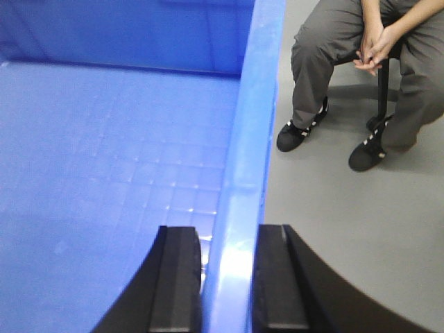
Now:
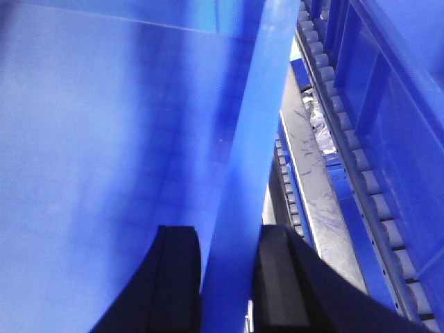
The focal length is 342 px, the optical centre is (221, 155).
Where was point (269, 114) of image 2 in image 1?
moved
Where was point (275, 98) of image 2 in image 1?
moved
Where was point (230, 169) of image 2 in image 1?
moved
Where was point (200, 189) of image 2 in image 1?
[155, 76]
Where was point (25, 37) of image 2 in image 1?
out of view
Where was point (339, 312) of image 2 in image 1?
on the gripper
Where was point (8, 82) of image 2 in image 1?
out of view
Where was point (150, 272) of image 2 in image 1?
on the gripper
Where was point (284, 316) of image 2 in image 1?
on the gripper
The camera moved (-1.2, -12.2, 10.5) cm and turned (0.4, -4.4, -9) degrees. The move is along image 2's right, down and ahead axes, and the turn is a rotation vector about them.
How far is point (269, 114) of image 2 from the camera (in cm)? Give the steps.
In image 1: it moved, so can't triangulate
Estimated depth ≈ 12.8 cm
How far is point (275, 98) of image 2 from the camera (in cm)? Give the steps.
In image 1: it moved, so can't triangulate
Estimated depth ≈ 13.2 cm
